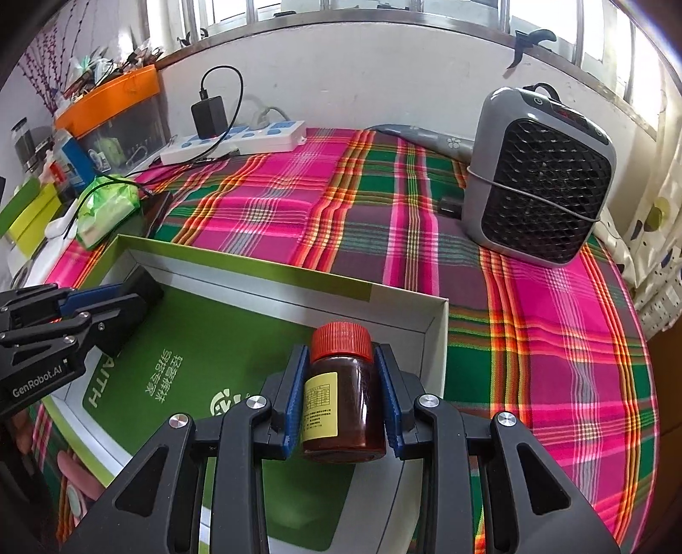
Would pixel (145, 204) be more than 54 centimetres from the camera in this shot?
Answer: nope
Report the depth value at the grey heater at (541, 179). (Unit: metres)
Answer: ~0.123 metres
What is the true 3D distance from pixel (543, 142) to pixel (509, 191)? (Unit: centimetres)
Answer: ~4.4 centimetres
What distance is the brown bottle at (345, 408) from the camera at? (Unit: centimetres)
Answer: ~8.2 centimetres
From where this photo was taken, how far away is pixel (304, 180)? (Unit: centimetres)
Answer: ~26.1 centimetres
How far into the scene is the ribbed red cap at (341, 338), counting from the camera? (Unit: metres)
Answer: ~0.105 metres
